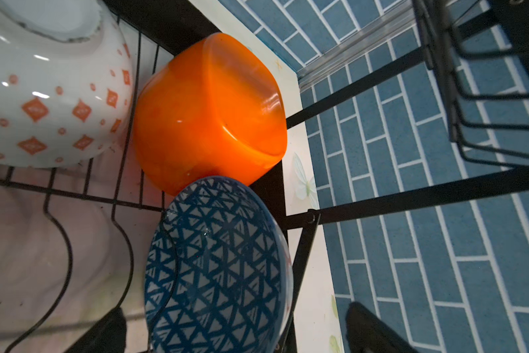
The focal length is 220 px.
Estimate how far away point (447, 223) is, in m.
0.36
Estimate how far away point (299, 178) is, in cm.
41.3
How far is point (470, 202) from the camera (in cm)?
34.3
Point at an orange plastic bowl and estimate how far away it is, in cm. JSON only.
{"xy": [209, 126], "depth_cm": 13.2}
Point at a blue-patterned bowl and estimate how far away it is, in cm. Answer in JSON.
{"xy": [218, 288], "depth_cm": 18.0}
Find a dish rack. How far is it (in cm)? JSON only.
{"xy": [441, 35], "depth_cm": 8.6}
